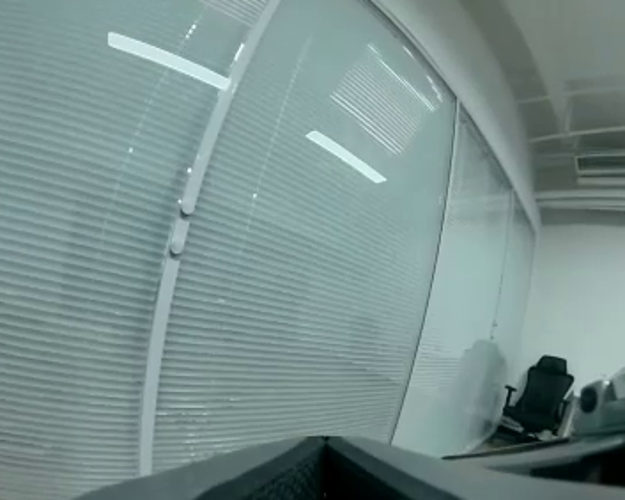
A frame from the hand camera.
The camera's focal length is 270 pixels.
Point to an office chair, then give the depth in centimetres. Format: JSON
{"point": [542, 383], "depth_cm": 206.2}

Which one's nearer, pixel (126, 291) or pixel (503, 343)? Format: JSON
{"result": "pixel (126, 291)"}

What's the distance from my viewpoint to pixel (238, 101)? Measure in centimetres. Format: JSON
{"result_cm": 73.5}

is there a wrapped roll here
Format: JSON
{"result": false}

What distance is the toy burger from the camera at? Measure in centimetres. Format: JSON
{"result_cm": null}

